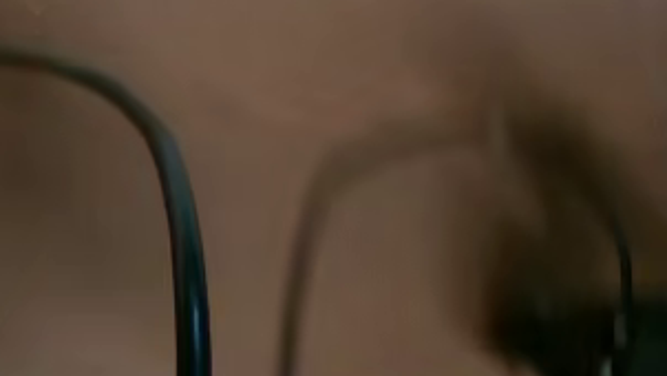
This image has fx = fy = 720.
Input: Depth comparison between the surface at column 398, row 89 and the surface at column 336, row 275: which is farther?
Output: the surface at column 398, row 89
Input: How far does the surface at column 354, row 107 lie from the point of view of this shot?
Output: 37 cm
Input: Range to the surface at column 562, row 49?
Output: 46 cm
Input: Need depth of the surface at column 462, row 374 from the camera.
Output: 35 cm
